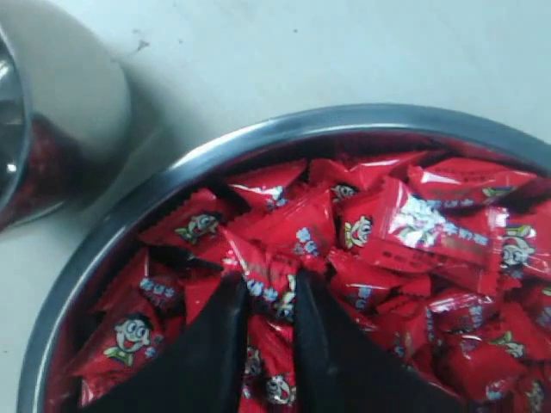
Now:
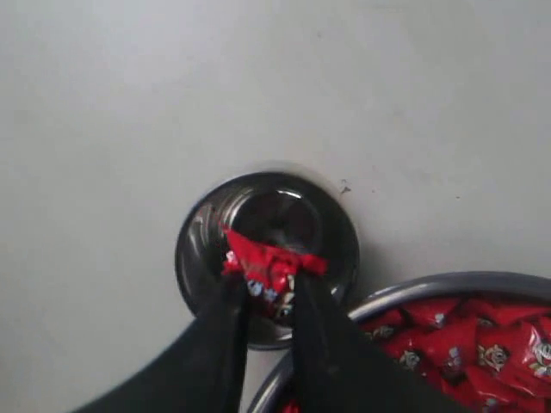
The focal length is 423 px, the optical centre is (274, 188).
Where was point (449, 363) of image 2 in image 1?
[300, 251]
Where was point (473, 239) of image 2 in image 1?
[326, 86]
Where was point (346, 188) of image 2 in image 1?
[142, 41]
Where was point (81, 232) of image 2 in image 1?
out of view
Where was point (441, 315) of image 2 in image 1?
[279, 189]
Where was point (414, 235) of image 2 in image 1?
[247, 94]
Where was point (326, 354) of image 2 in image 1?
on the gripper
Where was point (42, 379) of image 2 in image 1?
out of view
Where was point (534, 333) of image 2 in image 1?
[402, 189]
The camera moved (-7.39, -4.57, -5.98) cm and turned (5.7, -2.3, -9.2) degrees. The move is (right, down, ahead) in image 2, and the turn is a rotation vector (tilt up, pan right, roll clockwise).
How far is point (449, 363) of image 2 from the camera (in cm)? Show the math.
Match in image 1: (300, 251)
Lens distortion: small
Without the rotation = (300, 251) rotated by (-5.7, 2.3, 9.2) degrees = (304, 300)
Shift in x = 304 - 449 = -145 px
Pixels from centre = 304 - 274 = 30 px
Depth = (focal length * move right - pixels from centre * move ahead) / shift = (423 * (-7.39) - 30 * (-5.98)) / (-145) = (-3125.97 - (-179.4)) / (-145) = -2946.57 / (-145) = 20.3 cm
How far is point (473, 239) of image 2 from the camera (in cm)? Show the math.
Match in image 1: (326, 86)
Lens distortion: small
Without the rotation = (326, 86) rotated by (-5.7, 2.3, 9.2) degrees = (354, 140)
Shift in x = 354 - 473 = -119 px
Pixels from centre = 354 - 274 = 80 px
Depth = (focal length * move right - pixels from centre * move ahead) / shift = (423 * (-7.39) - 80 * (-5.98)) / (-119) = (-3125.97 - (-478.4)) / (-119) = -2647.57 / (-119) = 22.2 cm
